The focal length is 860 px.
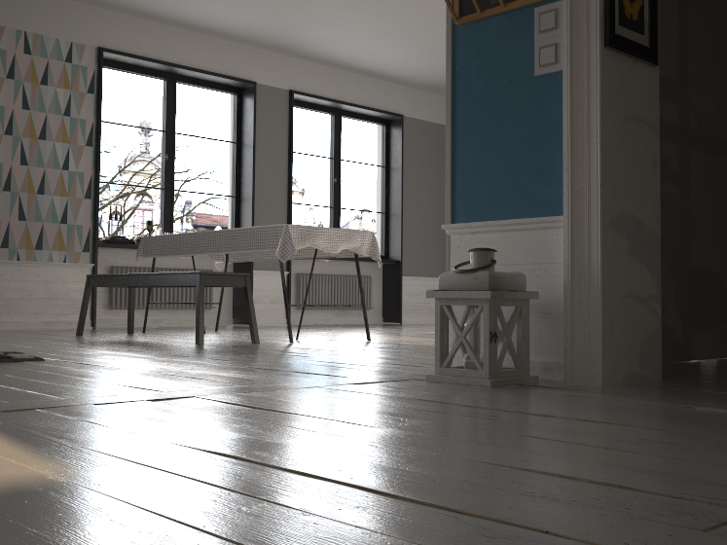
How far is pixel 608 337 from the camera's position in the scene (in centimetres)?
299

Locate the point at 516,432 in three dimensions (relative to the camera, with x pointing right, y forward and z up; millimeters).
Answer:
(334, 1905, -350)

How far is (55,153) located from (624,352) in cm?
604

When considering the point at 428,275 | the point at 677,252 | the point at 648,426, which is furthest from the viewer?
the point at 428,275

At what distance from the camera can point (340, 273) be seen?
1042cm

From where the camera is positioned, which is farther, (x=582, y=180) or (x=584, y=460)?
(x=582, y=180)

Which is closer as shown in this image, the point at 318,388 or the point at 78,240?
the point at 318,388

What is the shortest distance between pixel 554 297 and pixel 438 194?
27.0 feet

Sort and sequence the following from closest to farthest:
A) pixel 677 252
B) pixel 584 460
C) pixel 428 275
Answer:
pixel 584 460 < pixel 677 252 < pixel 428 275

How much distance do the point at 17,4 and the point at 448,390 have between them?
249 inches

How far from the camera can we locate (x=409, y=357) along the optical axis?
14.3 feet

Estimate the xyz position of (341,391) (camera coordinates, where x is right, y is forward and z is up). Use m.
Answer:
(-0.07, 2.71, -0.37)

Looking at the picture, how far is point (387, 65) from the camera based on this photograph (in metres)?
9.90

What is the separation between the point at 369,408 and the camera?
2310 mm

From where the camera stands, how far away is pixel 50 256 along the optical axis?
760 cm

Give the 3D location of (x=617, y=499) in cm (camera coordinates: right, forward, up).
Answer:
(37, 127, -33)

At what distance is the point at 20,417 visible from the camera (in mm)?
2034

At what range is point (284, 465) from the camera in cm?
147

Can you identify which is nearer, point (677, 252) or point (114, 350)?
point (677, 252)

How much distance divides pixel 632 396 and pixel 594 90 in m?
1.07

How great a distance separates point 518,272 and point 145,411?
5.24 feet

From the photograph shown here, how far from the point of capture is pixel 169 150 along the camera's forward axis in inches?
345

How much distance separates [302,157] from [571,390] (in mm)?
47949
